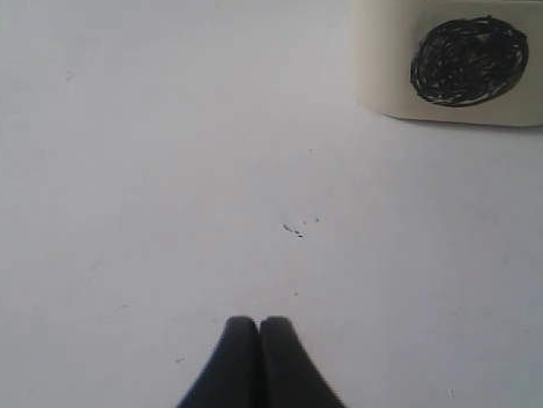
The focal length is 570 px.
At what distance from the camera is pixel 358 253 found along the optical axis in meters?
0.312

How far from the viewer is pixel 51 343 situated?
27.1cm

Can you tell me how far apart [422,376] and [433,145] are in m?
0.180

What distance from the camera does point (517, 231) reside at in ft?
1.063

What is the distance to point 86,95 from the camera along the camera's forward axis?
1.465 feet

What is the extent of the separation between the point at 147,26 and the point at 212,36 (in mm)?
69

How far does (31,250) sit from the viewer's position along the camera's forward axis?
1.041 feet

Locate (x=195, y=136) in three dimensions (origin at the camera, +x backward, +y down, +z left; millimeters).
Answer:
(-400, -47, 54)

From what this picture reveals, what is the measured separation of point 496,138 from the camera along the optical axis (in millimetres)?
391

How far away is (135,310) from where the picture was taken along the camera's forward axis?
0.285 meters

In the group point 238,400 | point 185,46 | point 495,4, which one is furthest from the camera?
point 185,46

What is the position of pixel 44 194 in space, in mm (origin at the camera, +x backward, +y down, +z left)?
(-355, -6, 143)

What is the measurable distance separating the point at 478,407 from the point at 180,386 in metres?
0.128

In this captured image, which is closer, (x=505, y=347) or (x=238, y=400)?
(x=238, y=400)

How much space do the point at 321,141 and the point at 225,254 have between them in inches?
4.82

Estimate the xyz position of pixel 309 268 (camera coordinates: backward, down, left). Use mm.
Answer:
(-304, 35, -20)

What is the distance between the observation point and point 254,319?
279 mm

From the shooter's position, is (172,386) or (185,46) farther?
(185,46)

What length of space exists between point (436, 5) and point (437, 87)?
2.27 inches

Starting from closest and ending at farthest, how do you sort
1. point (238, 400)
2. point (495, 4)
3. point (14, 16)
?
point (238, 400) < point (495, 4) < point (14, 16)

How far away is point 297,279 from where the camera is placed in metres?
0.299

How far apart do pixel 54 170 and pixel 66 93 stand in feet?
0.340

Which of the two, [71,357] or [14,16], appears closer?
[71,357]
